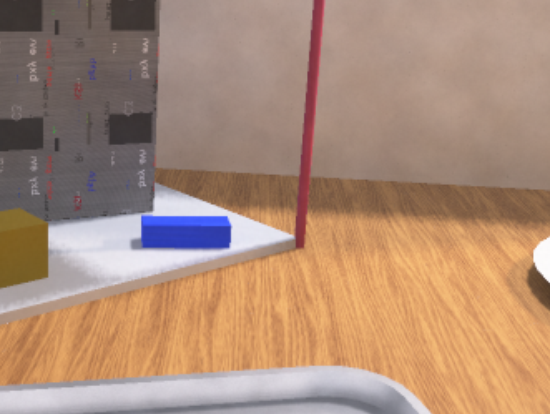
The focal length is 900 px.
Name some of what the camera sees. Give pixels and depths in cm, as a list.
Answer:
- block (7, 248): 57.3 cm

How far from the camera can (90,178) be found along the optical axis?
724 millimetres

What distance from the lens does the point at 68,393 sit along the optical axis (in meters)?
0.440

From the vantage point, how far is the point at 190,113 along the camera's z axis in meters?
0.916

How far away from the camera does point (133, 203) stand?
749mm

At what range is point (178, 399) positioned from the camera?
0.460m
